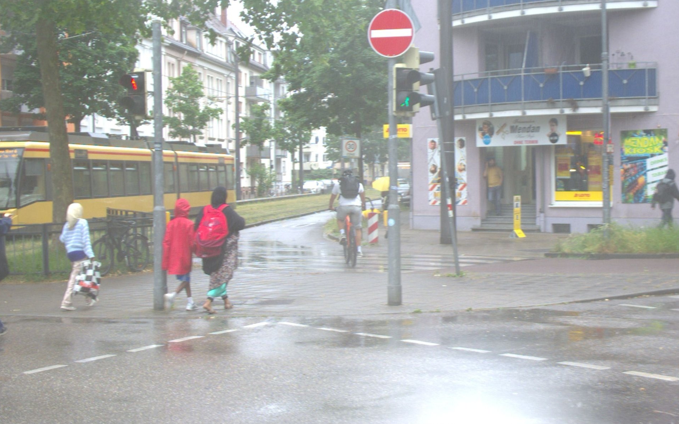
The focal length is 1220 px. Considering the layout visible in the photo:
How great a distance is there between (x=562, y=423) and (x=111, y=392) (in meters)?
3.37

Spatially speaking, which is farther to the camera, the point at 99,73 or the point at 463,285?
the point at 99,73

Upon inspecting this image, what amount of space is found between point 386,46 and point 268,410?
7687 millimetres

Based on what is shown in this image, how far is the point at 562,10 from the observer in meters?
33.2

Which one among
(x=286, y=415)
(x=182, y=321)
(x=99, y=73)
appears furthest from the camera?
(x=99, y=73)

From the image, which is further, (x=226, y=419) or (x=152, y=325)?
(x=152, y=325)

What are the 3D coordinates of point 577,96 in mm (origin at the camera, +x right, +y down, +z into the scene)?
(6443, -3116, 32992)

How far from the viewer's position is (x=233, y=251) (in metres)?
14.8

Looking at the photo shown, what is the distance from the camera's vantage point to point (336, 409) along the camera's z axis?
8260 millimetres

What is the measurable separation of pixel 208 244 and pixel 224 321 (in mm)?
1016

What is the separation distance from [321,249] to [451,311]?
181cm

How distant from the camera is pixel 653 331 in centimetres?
748

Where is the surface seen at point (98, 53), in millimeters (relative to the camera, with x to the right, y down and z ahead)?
(-10421, -6814, 52706)

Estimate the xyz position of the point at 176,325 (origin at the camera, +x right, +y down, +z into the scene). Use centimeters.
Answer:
(-198, 137, 1485)

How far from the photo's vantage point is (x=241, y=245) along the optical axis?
14.9 metres

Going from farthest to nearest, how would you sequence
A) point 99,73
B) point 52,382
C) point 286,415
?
point 99,73 → point 52,382 → point 286,415

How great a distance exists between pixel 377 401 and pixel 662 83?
25511mm

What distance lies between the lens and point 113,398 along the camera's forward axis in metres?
8.89

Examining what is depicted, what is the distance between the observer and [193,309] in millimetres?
15009

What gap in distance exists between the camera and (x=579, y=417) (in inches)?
306

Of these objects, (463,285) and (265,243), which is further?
(463,285)

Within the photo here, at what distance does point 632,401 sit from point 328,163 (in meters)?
7.90

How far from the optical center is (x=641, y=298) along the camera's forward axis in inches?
301
